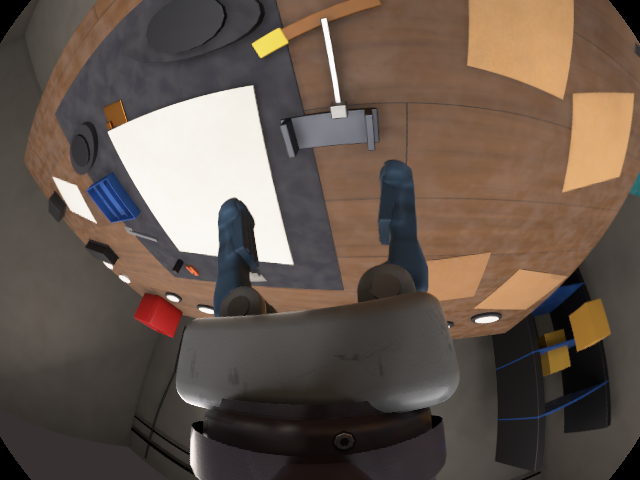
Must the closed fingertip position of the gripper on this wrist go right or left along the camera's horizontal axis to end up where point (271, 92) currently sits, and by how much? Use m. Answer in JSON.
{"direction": "left", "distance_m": 0.059}

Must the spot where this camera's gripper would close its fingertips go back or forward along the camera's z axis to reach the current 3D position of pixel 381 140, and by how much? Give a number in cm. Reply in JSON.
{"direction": "forward", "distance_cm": 16.3}

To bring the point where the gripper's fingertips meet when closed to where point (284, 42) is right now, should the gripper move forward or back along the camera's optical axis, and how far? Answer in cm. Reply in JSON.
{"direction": "forward", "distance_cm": 6.6}

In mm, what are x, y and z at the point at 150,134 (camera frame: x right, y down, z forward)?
(-302, -188, 293)

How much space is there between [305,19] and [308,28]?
1.2 centimetres

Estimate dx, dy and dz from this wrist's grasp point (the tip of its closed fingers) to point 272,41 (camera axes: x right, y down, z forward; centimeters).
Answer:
(-5.0, -20.2, 6.5)

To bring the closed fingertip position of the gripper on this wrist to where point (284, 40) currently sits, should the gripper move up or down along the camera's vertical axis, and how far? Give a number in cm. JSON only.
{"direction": "up", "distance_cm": 20.1}

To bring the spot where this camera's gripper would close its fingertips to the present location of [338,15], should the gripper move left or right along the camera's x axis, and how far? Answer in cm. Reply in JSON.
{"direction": "right", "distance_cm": 2.4}

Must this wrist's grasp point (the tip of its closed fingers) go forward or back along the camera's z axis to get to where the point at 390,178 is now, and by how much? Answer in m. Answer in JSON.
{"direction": "back", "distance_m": 0.024}

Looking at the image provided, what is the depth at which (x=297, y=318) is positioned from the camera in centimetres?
5.1

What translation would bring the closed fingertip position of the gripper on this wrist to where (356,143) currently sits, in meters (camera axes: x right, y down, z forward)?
(0.054, -0.106, 0.166)

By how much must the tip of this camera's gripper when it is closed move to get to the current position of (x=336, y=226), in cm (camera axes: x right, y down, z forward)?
(3.6, 0.0, 30.7)

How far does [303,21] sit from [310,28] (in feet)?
0.04

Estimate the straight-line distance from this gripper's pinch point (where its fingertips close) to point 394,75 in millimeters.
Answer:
216

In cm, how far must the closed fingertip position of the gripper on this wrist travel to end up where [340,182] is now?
24.1

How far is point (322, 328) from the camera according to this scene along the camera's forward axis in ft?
0.15

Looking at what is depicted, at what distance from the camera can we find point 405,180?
0.310 feet

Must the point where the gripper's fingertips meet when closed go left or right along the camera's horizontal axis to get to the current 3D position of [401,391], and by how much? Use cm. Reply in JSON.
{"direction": "right", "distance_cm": 2.0}

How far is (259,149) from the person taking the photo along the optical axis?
31.0 cm

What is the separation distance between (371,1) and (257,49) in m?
0.14
